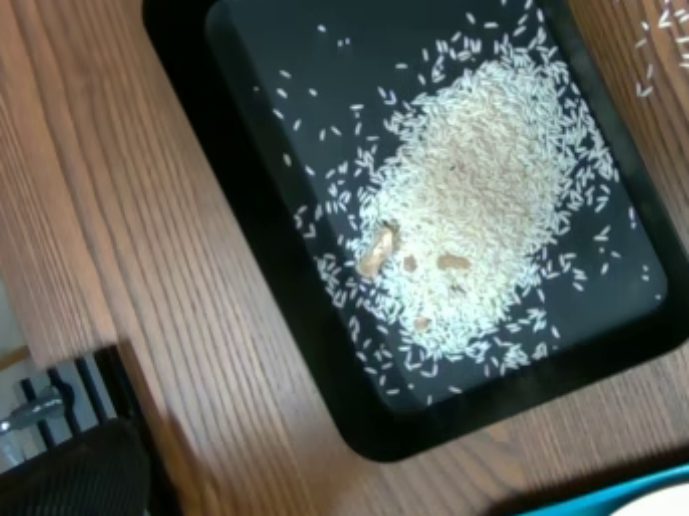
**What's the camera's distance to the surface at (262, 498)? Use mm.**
roughly 397 mm

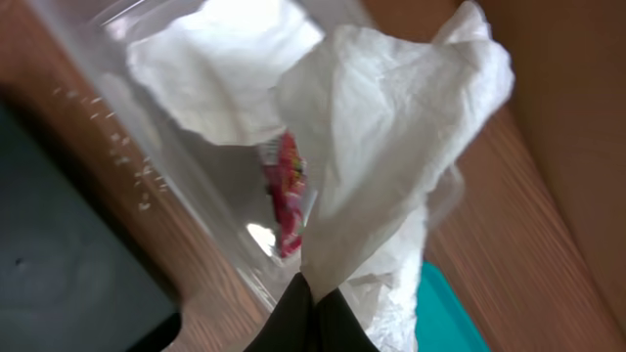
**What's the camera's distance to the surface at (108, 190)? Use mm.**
roughly 298 mm

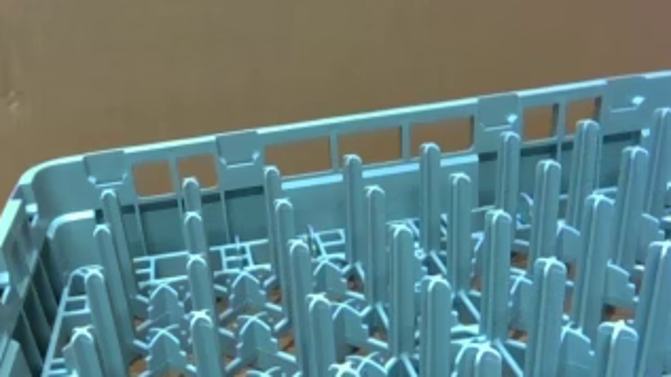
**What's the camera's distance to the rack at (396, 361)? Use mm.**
roughly 394 mm

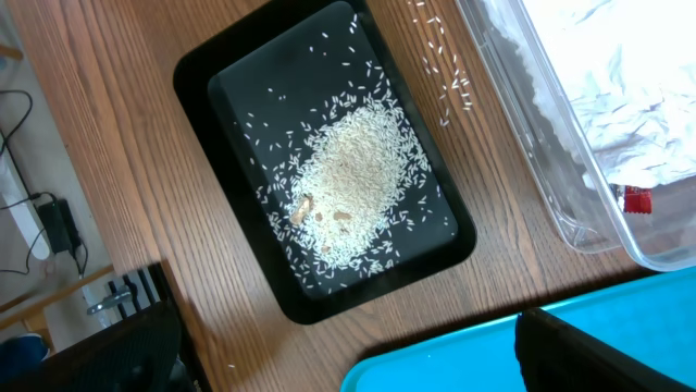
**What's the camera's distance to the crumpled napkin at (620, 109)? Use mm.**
roughly 258 mm

